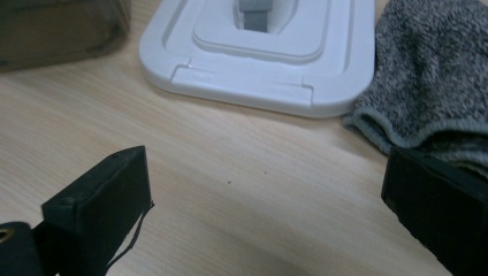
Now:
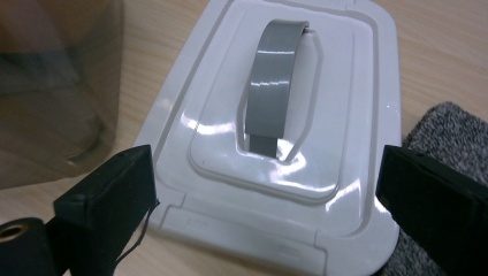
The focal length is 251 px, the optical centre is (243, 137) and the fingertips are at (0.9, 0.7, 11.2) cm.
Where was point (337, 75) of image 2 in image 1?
out of view
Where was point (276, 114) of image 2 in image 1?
out of view
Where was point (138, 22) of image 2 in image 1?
out of view
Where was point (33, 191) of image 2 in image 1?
[60, 72]
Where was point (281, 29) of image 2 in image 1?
out of view
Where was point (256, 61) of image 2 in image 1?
out of view
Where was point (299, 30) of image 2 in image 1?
out of view
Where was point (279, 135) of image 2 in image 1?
[268, 7]
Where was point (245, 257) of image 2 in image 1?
[243, 99]
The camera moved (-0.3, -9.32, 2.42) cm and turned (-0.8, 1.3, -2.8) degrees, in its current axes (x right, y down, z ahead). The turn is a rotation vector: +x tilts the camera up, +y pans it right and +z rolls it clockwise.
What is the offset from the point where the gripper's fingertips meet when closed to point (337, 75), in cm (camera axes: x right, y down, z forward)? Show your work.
In image 1: out of view, so can't triangulate
Estimated depth ≈ 19.4 cm
Right of the camera = (x − centre x) × depth / focal length = (337 − 243) × 19.4 / 251 = 7.3 cm
Down from the camera = (y − centre y) × depth / focal length = (75 − 137) × 19.4 / 251 = -4.8 cm
From the fingertips = (right, down, depth) − fingertips = (7.3, -4.8, 19.4) − (0.9, 0.7, 11.2) = (6.4, -5.5, 8.2) cm
Between the fingers? no
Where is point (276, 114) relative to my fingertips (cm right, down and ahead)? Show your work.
In image 1: out of view, so can't triangulate
Estimated depth ≈ 14.7 cm
Right of the camera = (x − centre x) × depth / focal length = (276 − 243) × 14.7 / 251 = 1.9 cm
Down from the camera = (y − centre y) × depth / focal length = (114 − 137) × 14.7 / 251 = -1.3 cm
From the fingertips = (right, down, depth) − fingertips = (1.9, -1.3, 14.7) − (0.9, 0.7, 11.2) = (1.0, -2.0, 3.5) cm
Between the fingers? no
